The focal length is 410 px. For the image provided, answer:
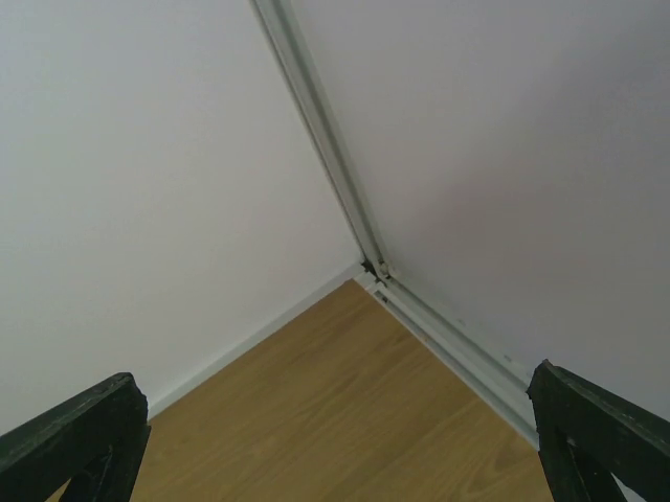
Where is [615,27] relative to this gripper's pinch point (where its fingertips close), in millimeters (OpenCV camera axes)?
(107, -120, 61)

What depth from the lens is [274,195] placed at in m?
0.51

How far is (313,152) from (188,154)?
148mm

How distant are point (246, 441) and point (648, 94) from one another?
44.5 cm

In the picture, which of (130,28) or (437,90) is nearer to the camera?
(437,90)

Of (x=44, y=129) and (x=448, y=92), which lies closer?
(x=448, y=92)

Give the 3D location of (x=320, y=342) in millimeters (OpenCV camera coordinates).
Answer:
(-20, 111, 508)

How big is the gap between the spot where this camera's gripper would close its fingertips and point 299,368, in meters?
0.41

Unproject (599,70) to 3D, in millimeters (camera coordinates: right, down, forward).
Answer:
(111, -77, 171)

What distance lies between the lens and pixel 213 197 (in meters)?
0.47

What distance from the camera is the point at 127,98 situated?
383 mm

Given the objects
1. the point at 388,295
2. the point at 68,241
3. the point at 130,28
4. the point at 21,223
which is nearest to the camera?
the point at 130,28

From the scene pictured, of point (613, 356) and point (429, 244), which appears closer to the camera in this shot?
point (613, 356)

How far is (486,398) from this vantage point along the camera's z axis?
387 millimetres

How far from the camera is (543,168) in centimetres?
23.0

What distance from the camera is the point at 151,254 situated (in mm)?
461

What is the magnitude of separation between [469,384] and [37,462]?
15.59 inches

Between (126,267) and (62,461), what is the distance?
1.407 feet

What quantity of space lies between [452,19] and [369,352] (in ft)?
1.14

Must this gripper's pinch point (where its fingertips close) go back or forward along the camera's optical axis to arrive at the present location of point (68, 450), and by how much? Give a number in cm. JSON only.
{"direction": "back", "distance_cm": 2.7}

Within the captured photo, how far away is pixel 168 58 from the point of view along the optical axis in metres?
0.39

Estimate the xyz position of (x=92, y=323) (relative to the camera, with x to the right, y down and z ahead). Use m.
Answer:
(-0.277, 0.081, 0.462)

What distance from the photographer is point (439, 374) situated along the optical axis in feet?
1.38

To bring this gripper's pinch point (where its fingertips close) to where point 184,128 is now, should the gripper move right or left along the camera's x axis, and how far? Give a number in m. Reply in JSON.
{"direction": "left", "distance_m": 0.157}

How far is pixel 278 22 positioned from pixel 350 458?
42.6 centimetres

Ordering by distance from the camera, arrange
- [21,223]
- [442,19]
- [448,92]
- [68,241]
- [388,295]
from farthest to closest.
[388,295], [68,241], [21,223], [448,92], [442,19]

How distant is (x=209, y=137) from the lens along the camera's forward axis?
437 mm
